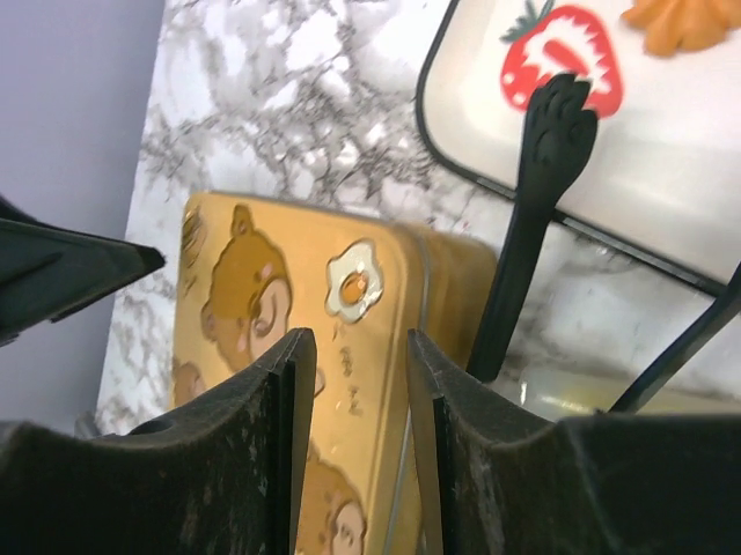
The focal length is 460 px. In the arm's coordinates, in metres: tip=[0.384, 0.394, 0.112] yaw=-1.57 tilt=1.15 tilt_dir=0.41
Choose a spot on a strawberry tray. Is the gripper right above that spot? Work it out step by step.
Strawberry tray: at (657, 191)
Where the gripper would land: (450, 338)
Gap right in the image ≈ 0.075 m
Gap up in the image ≈ 0.055 m
Image right, in the arm's axes = (cos(yaw), sin(yaw)) = (cos(-1.57), sin(-1.57)) = (0.001, -1.000)
Image up, in the arm's axes = (-sin(yaw), cos(yaw)) = (1.000, 0.001)
Move = gap right * image right + gap up * image up = 0.075 * (0.001, -1.000) + 0.055 * (1.000, 0.001) = (0.055, -0.075) m
Target = tip + move = (0.384, 0.394) + (0.055, -0.075) = (0.439, 0.319) m
Length of the move = sqrt(0.055^2 + (-0.075)^2) = 0.093 m
Lined up (within 0.02 m)? 0.093 >= 0.02, so no
